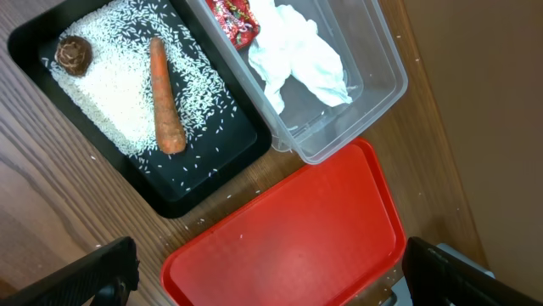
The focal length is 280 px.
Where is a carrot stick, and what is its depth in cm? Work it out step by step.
Location: (168, 127)
Edge pixels: (150, 49), (174, 153)
Apparent span = √((174 − 150)² + (153 − 49)²) = 107 px
True span ≈ 13.1 cm
Depth = focal length × true span / apparent span = 280 × 13.1 / 107 = 34.3 cm
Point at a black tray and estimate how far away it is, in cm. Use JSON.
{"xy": [243, 139], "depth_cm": 41.4}
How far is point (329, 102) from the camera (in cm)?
41.6
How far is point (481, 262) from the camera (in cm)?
68.5
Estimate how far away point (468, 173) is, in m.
0.569
